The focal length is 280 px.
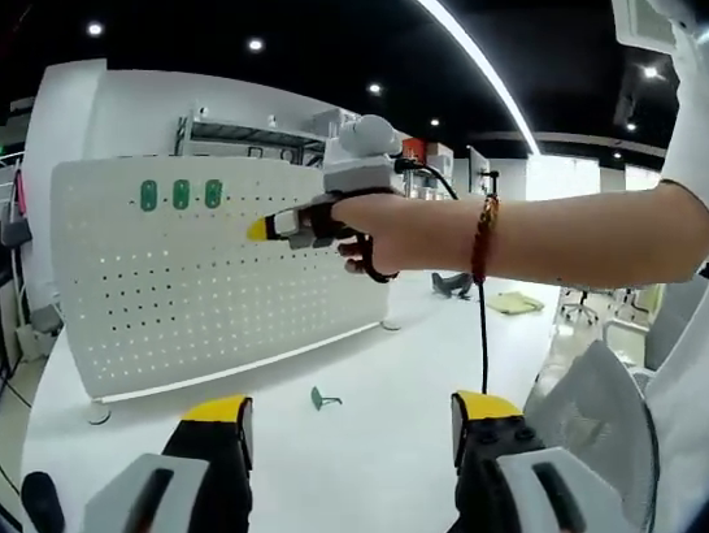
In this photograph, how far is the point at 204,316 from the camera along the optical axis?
0.393 metres

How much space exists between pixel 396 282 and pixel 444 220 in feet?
3.274

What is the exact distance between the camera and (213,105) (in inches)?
89.02

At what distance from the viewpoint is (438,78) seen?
2993 millimetres

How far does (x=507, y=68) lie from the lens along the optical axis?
7.733 ft

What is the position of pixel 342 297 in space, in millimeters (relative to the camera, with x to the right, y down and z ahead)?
(-27, 68, 609)

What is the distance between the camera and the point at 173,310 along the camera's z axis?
353 mm

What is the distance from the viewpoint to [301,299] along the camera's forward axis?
0.530 metres

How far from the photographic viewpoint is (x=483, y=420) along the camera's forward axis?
8.1cm

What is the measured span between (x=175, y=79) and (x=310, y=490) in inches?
127.40

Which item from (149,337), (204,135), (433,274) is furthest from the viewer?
(204,135)

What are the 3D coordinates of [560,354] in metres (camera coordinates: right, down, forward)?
(1.959, 0.820, 1.966)

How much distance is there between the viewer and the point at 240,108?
2487 mm

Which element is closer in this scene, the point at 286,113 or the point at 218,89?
the point at 218,89

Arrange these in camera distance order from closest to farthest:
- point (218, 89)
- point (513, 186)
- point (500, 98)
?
point (218, 89)
point (500, 98)
point (513, 186)

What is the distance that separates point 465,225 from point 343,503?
29.6cm

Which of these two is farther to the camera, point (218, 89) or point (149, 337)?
point (218, 89)

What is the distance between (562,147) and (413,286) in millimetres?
5460

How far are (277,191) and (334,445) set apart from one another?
40.6 cm

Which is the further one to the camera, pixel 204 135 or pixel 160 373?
pixel 204 135

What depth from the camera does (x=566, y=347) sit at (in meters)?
2.082

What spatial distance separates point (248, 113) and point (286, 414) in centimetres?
312.5

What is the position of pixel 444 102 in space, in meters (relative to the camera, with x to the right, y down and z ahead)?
(1.471, -2.646, 3.691)
